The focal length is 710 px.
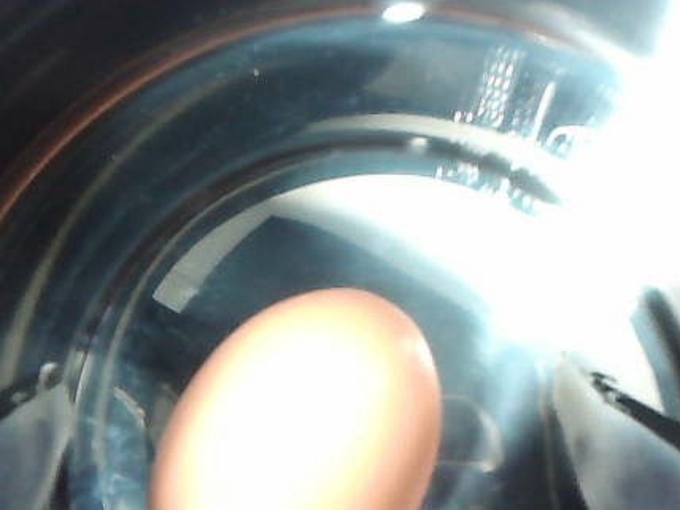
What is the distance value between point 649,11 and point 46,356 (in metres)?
0.13

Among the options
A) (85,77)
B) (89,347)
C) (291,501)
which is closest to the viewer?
(291,501)

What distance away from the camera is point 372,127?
0.482 feet

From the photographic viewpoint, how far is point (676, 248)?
0.433 ft

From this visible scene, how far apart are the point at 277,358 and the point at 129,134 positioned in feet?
0.21

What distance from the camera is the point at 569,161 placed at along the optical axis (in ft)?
0.44

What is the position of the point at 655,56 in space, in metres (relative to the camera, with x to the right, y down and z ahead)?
(0.051, -0.032, 0.118)

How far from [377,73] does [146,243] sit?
60 millimetres

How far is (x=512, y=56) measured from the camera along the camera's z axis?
129mm

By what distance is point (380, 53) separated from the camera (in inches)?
5.39

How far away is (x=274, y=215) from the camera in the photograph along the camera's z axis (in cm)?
15.1

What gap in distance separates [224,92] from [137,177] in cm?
2.5

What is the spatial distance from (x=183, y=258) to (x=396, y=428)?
73 millimetres

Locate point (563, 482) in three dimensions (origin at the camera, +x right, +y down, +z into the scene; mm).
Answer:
(34, 35, 112)

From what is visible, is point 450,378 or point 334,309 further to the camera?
point 450,378

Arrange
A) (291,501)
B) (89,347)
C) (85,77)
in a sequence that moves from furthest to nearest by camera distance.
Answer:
(89,347), (85,77), (291,501)

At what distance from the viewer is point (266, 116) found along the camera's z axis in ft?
0.48

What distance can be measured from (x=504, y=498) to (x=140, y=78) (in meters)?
0.11

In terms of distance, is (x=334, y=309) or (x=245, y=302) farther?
(x=245, y=302)

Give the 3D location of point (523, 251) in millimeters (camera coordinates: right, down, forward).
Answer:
(36, -1, 141)

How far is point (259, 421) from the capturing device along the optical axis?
0.316 ft

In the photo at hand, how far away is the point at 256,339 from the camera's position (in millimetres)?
105

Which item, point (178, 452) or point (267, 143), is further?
point (267, 143)
